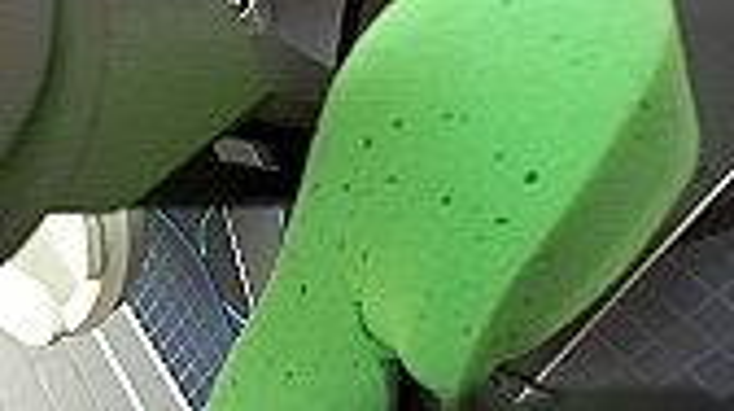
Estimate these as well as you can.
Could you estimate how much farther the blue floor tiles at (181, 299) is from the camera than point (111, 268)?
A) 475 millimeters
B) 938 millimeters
A) 475 millimeters
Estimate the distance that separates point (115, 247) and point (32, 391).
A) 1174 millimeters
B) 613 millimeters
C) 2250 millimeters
B) 613 millimeters
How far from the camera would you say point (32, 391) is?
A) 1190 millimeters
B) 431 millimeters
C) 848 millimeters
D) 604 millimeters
C) 848 millimeters
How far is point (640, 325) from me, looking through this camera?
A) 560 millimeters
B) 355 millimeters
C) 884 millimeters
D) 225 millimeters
A) 560 millimeters
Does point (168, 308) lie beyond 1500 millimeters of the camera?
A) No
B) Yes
A) No
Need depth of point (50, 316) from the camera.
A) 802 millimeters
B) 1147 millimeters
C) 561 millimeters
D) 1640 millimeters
C) 561 millimeters
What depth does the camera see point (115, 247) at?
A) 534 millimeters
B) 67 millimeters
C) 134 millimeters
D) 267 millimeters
A) 534 millimeters
